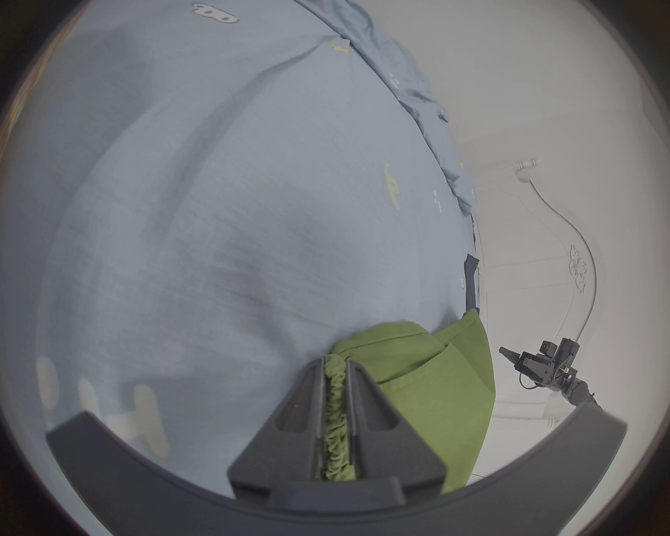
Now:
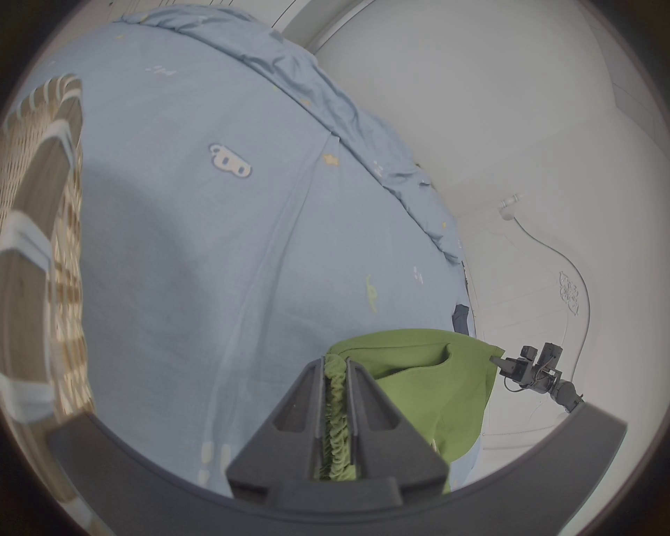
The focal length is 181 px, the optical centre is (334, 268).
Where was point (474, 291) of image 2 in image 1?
[481, 250]
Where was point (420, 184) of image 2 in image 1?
[438, 115]
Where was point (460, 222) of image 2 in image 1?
[472, 177]
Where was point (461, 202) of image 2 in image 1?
[474, 157]
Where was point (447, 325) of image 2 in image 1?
[460, 270]
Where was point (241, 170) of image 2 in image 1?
[225, 18]
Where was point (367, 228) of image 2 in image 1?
[383, 120]
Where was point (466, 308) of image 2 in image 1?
[476, 260]
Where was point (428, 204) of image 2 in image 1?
[446, 137]
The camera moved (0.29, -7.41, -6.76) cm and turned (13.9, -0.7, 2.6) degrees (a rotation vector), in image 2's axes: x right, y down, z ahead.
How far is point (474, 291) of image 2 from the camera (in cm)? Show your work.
Same point in image 1: (481, 250)
Lens distortion: too large to triangulate
Depth ≈ 89.2 cm
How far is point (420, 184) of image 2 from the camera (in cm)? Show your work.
Same point in image 1: (438, 115)
Lens distortion: too large to triangulate
Depth ≈ 55.3 cm
